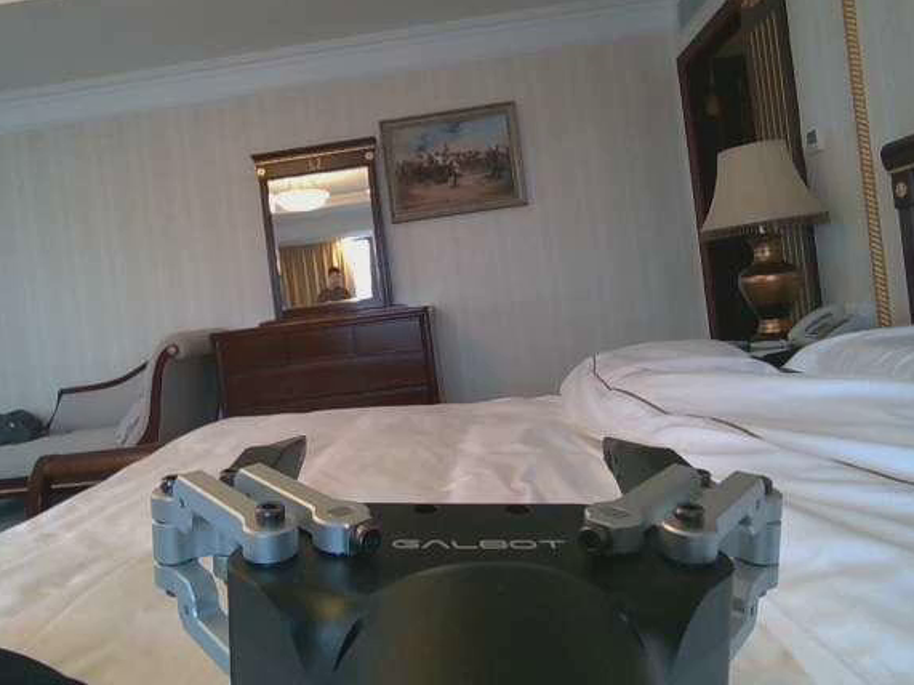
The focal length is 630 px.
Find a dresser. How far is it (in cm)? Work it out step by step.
Location: (367, 357)
Endpoints: (219, 372), (433, 352)
Size in pixels = √((433 - 219)² + (372 - 352)²) = 215 px
Actual size ≈ 108.7 cm
Distance from the camera = focal length · actual size / size in pixels = 630 · 108.7 / 215 = 318.5 cm
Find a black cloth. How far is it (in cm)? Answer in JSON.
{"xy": [12, 428], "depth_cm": 339.4}
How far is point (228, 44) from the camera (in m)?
3.318
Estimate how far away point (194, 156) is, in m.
3.578
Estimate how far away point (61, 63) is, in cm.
328.1
